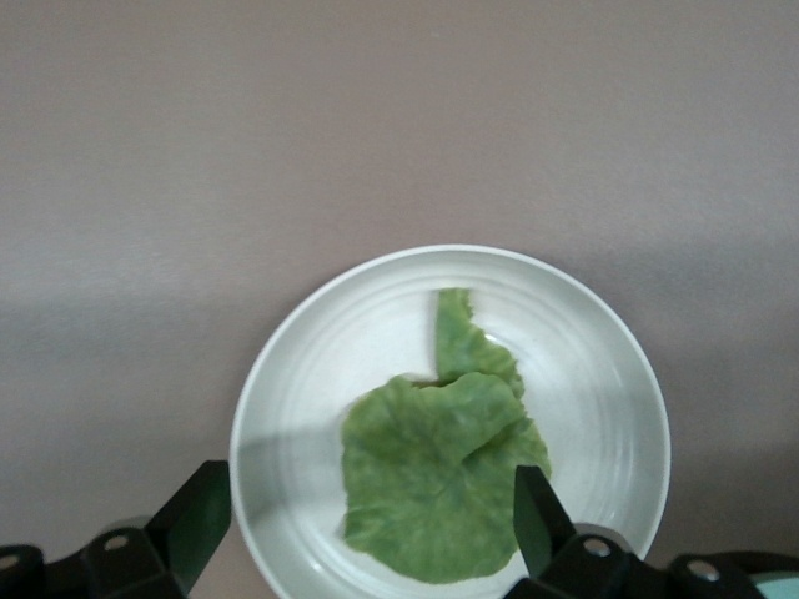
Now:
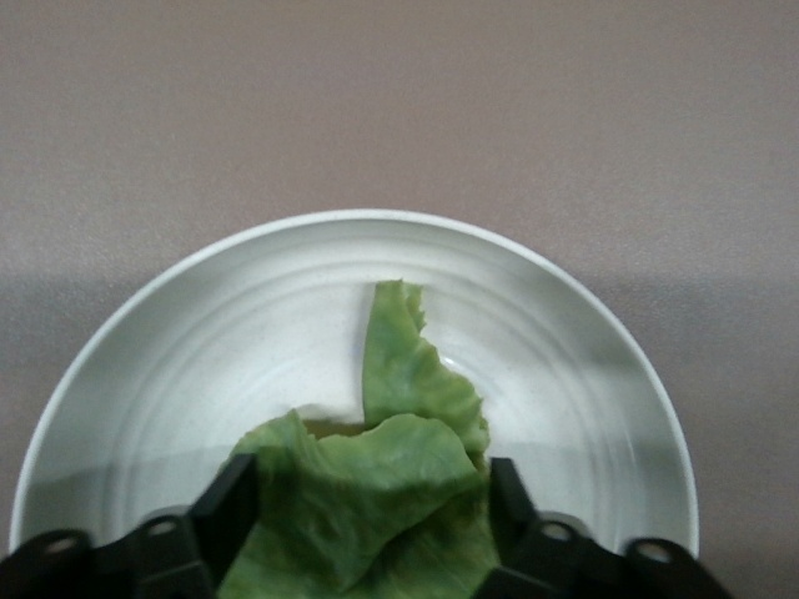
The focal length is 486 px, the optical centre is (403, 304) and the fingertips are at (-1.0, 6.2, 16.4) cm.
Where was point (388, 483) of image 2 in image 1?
[464, 418]
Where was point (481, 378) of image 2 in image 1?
[514, 348]
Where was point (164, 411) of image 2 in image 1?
[305, 388]
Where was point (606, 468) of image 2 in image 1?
[606, 403]
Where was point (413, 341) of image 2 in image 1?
[467, 327]
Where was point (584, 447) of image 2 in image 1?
[591, 390]
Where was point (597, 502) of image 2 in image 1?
[602, 427]
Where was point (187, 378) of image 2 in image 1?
[318, 365]
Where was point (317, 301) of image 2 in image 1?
[400, 305]
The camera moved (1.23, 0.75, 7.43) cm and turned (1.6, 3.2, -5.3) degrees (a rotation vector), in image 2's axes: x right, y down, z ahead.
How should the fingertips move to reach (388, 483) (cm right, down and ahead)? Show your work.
In image 1: (464, 418)
Lens distortion: small
Corrected for the turn = (464, 418) rotated by (-1.6, -3.2, 5.3) degrees = (426, 436)
Disparity in y = 436 − 483 = -47 px
Pixels from centre = 436 − 304 = 132 px
Depth = (focal length × move down − pixels from centre × move ahead) / disparity = (486 × 0.75 − 132 × 7.43) / (-47) = (364.5 − 980.76) / (-47) = -616.26 / (-47) = 13.1 cm
Right of the camera = (x − centre x) × depth / focal length = (388 − 403) × 13.1 / 486 = -0.4 cm
Down from the camera = (y − centre y) × depth / focal length = (483 − 304) × 13.1 / 486 = 4.8 cm
Offset = (right, down, depth) − fingertips = (-0.4, 4.8, 13.1) − (-1.0, 6.2, 16.4) = (0.6, -1.4, -3.3) cm
Between the fingers? maybe
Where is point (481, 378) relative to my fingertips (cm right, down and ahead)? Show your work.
In image 1: (514, 348)
Lens distortion: small
Corrected for the turn = (514, 348) rotated by (-1.6, -3.2, 5.3) degrees = (481, 370)
Disparity in y = 370 − 378 = -8 px, too small to triangulate
Estimated depth ≈ 15.6 cm
Right of the camera = (x − centre x) × depth / focal length = (481 − 403) × 15.6 / 486 = 2.5 cm
Down from the camera = (y − centre y) × depth / focal length = (378 − 304) × 15.6 / 486 = 2.4 cm
Offset = (right, down, depth) − fingertips = (2.5, 2.4, 15.6) − (-1.0, 6.2, 16.4) = (3.5, -3.8, -0.8) cm
Between the fingers? no
